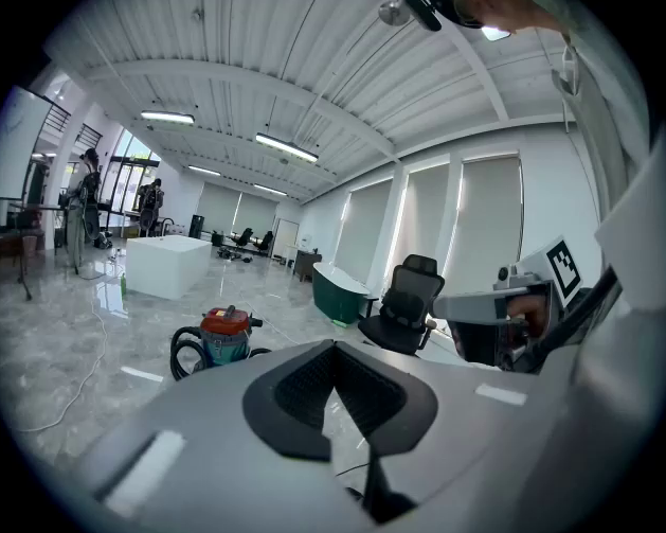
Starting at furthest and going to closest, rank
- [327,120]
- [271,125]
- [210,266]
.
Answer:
[210,266] → [271,125] → [327,120]

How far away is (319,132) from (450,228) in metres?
2.620

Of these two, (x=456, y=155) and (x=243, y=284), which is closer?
(x=456, y=155)

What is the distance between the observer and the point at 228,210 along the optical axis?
4.902m

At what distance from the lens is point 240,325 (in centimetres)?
83.3

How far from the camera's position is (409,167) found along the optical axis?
7.224ft

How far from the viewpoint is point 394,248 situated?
2.441m

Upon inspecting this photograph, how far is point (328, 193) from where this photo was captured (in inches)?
188.77

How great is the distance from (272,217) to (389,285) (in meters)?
4.933

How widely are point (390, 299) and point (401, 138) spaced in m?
2.427

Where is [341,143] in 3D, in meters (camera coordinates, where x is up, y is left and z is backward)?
(2.291, -0.158, -2.519)

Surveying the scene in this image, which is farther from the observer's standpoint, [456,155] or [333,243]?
[333,243]

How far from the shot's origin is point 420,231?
206.5 centimetres

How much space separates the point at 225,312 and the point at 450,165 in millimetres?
2778

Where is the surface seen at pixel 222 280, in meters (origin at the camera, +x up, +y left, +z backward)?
(-0.249, 1.937, -2.477)

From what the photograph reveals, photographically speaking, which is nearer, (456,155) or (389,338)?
(389,338)

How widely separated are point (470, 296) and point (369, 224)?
10.336ft

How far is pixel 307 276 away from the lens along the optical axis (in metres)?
4.467

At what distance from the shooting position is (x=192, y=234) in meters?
4.712

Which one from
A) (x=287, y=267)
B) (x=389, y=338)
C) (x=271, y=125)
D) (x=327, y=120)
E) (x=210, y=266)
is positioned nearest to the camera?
(x=389, y=338)

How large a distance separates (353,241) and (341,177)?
1712 millimetres

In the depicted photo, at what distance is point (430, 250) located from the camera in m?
1.910

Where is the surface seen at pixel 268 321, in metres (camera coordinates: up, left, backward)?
(-0.638, 0.743, -1.711)
